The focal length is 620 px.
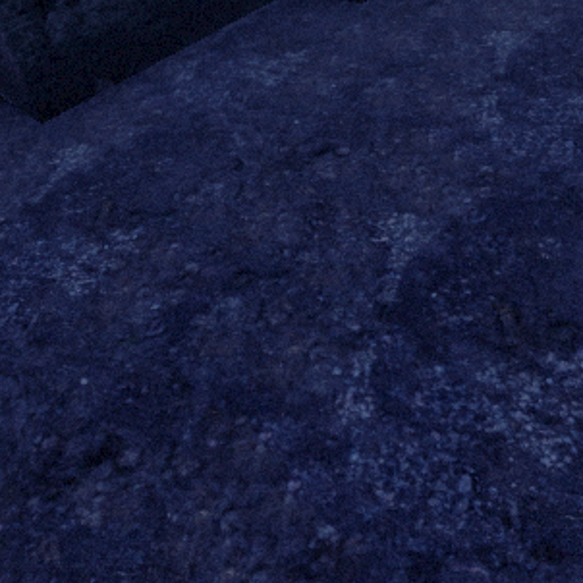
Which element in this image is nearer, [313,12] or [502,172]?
[502,172]

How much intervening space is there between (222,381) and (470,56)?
4.65m

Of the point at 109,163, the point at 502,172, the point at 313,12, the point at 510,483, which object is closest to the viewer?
the point at 510,483

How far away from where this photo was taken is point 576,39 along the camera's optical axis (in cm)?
666

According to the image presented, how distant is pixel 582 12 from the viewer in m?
7.08

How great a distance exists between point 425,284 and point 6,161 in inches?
169

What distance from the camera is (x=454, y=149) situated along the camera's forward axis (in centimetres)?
548

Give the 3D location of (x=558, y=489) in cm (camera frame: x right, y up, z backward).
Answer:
(134, -100, -335)

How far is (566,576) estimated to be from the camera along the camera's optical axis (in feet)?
10.0

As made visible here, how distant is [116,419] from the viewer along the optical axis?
3773 millimetres

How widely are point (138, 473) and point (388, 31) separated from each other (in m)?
5.83

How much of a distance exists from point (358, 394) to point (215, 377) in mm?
902

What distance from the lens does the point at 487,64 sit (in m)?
6.46

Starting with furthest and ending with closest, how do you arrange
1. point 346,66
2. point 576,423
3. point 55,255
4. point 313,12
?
point 313,12
point 346,66
point 55,255
point 576,423

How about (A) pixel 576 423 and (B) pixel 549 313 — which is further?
(B) pixel 549 313

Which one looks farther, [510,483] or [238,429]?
[238,429]

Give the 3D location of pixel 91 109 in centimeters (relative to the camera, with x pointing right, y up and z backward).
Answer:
(-222, 202, -654)

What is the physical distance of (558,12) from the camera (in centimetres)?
714

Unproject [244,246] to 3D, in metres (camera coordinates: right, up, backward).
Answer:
(-0.39, 0.36, -4.80)

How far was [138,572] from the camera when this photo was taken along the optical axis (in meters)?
3.14

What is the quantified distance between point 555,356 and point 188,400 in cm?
225

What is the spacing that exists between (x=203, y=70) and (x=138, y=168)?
6.35 ft

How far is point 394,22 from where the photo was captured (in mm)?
7361
